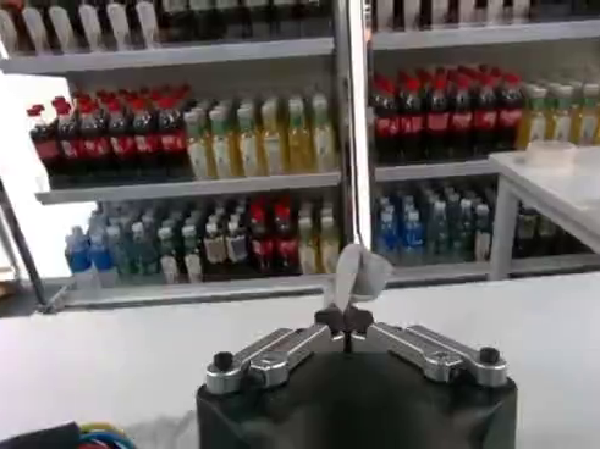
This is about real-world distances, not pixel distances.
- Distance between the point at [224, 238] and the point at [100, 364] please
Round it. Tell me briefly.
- roughly 0.88 metres
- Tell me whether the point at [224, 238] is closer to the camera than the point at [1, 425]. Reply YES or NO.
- NO.
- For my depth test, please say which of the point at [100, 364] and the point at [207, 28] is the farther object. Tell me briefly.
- Looks like the point at [207, 28].
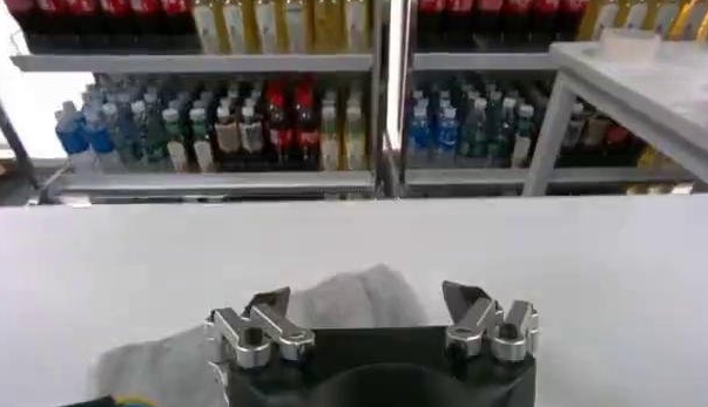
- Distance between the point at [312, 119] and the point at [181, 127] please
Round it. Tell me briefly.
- roughly 0.37 metres
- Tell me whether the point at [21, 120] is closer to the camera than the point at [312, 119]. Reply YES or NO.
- NO.
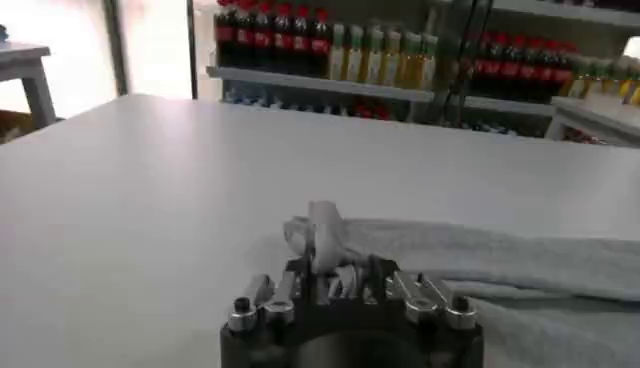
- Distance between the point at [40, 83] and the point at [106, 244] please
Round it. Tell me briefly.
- roughly 0.99 metres
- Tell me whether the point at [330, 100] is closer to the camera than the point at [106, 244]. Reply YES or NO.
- NO.
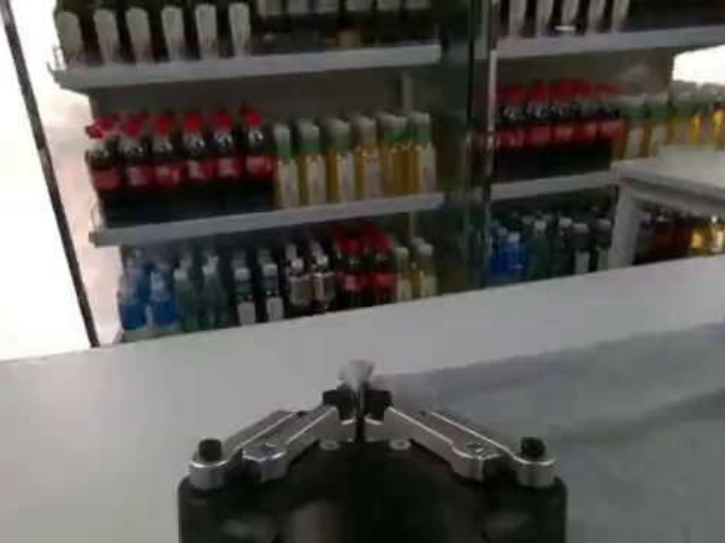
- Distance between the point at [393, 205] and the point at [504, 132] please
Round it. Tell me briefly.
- roughly 0.36 metres
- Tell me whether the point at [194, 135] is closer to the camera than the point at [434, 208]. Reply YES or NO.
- YES.
